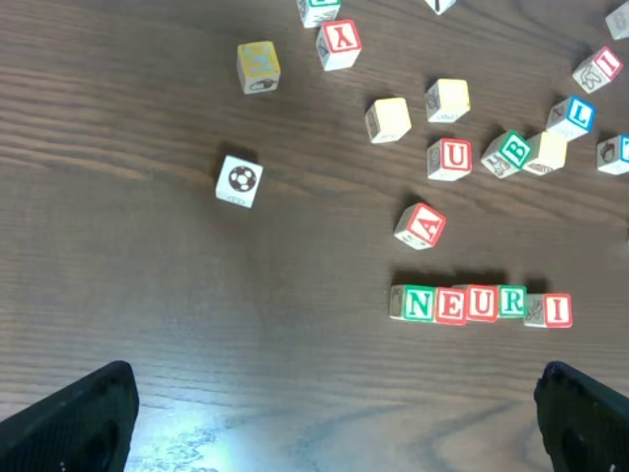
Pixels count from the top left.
- If the red-faced cube at 451,151 were dragged vertically to the bottom of the photo, would the bottom-right quarter contain it?
= yes
- If the photo were rotated 360 degrees, which side would the red-faced cube at 451,151 end up on, left or right?
= right
